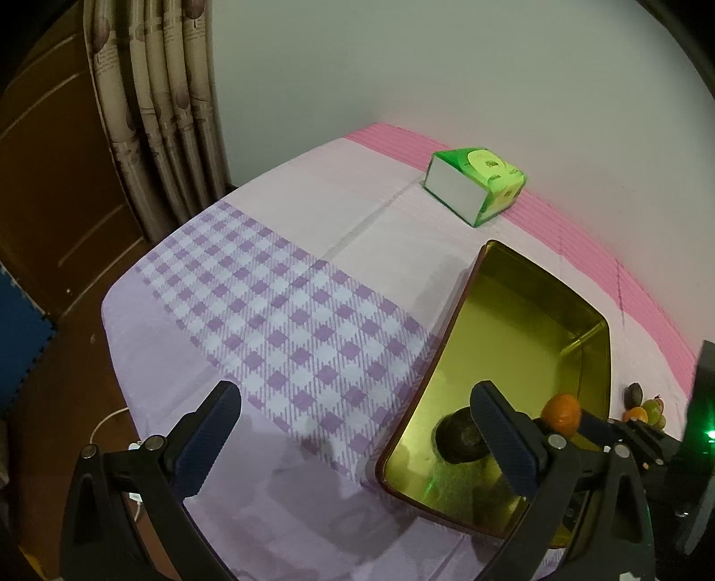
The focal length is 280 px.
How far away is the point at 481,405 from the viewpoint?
9.6 cm

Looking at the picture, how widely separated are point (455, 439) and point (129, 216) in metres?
1.25

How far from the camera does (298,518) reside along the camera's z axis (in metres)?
0.14

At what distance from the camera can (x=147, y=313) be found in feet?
0.67

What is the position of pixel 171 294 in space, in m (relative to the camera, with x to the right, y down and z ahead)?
(-0.176, -0.009, 0.221)

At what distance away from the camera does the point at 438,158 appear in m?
0.31

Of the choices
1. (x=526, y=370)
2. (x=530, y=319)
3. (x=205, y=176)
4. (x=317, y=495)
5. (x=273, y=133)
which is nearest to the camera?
(x=317, y=495)

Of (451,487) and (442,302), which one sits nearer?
(451,487)

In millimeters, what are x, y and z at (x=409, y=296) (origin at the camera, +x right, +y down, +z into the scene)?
(48, -6, 246)

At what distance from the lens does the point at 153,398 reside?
0.17m

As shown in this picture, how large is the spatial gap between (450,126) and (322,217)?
0.35m

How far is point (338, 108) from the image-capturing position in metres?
0.52

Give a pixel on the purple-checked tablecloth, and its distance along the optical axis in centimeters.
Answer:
[285, 313], 22.4 centimeters

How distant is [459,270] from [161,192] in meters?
1.02

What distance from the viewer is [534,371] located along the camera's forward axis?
8.52 inches

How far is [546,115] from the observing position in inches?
11.60

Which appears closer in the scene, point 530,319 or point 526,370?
point 526,370

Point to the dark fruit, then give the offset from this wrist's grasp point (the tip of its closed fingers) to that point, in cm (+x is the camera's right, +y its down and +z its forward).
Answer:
(455, 435), offset (6.7, 5.4, 3.1)
